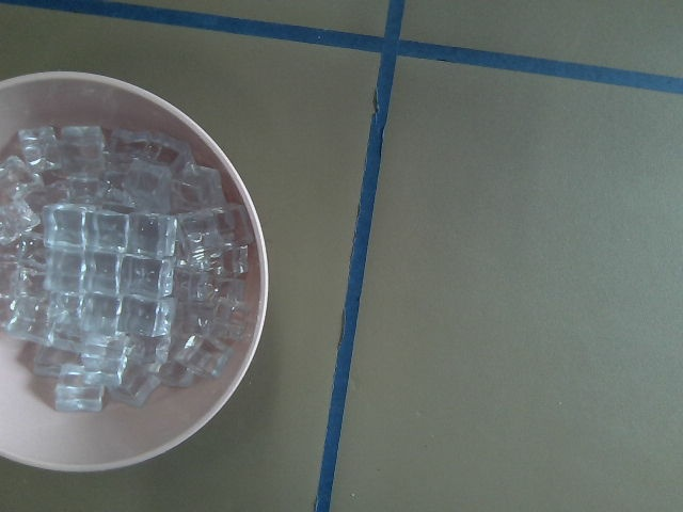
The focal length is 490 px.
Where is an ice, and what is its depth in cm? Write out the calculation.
Location: (79, 392)
Edges: (55, 387), (103, 390)
Size in pixels = √((103 - 55)² + (390 - 387)²) = 48 px
Actual size ≈ 2.8 cm
Distance from the camera = focal length · actual size / size in pixels = 490 · 2.8 / 48 = 28.6 cm
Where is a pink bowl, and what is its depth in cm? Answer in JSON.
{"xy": [120, 436], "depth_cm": 28.0}
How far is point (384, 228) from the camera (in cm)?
33.5
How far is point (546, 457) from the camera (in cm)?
34.4
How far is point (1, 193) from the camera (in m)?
0.291
